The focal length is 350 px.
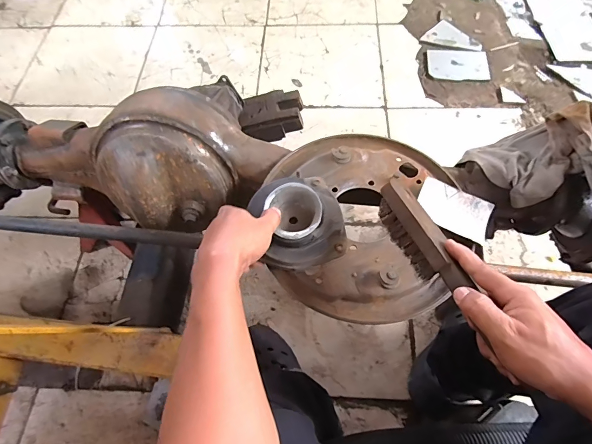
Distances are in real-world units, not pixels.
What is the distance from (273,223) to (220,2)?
117.4cm

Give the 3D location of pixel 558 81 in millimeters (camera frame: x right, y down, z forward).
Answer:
(800, -428, 1059)

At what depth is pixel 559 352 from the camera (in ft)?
0.895

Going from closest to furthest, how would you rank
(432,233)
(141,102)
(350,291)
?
(432,233)
(350,291)
(141,102)

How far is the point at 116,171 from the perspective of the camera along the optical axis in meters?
0.520

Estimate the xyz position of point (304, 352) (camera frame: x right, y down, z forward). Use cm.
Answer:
(1.9, 28.3, 75.2)

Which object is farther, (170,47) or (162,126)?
(170,47)

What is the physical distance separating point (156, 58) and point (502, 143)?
1.051 meters

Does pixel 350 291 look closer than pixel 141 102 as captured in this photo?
Yes

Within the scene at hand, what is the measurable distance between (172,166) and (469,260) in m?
0.410

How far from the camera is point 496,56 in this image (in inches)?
44.05

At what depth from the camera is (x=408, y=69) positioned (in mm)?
1100

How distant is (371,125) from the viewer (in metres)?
1.022

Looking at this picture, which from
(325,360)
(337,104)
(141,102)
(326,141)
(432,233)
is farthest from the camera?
(337,104)

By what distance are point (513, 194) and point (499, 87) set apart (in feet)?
2.327

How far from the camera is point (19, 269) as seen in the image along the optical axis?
2.722ft

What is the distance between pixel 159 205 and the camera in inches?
21.17

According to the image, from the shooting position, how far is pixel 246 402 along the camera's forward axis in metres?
0.259

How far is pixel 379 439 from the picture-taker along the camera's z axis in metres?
0.511

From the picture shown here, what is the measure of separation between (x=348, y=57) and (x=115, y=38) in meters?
0.774

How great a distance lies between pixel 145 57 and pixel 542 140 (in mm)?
1134

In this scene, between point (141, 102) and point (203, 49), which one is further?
point (203, 49)

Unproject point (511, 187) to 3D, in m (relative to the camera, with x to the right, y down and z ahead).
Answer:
(0.323, -0.052, 0.520)
